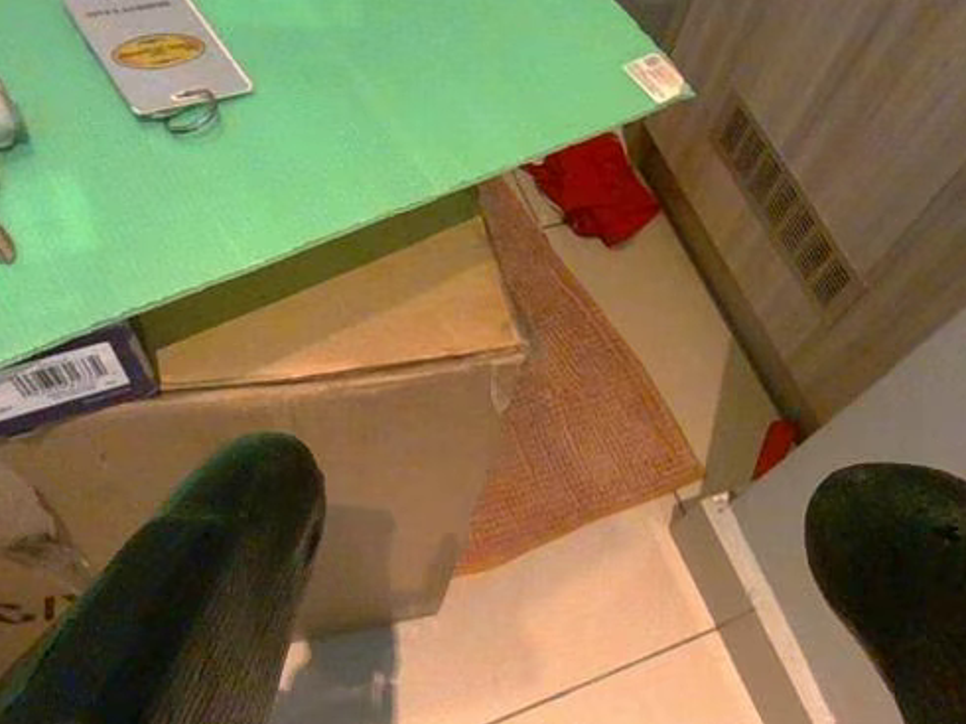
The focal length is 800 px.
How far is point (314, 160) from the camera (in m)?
0.319
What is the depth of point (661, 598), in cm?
81.4
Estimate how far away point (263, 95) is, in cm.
32.9
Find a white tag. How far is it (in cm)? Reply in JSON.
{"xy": [659, 77], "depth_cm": 37.8}
